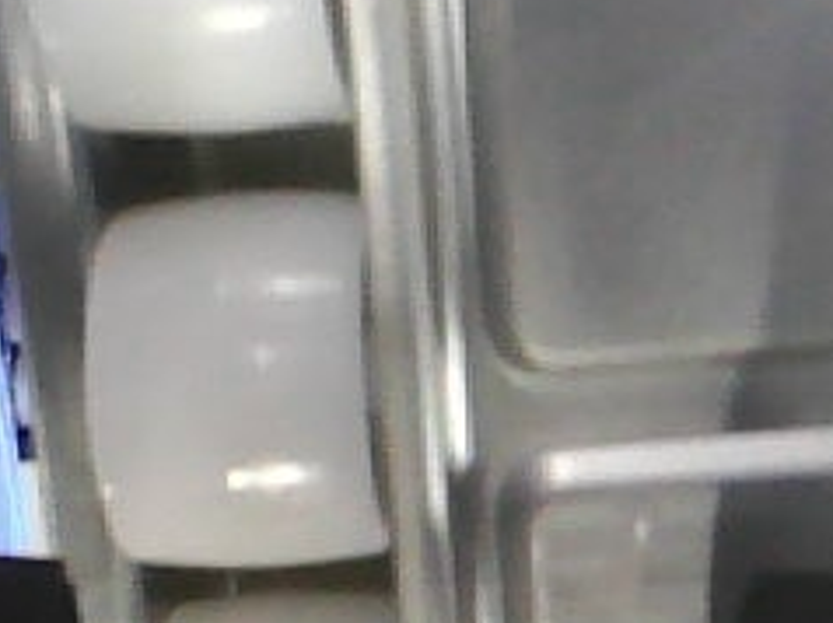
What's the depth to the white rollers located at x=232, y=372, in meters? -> 0.123 meters
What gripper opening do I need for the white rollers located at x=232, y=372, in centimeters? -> 2.1 centimeters
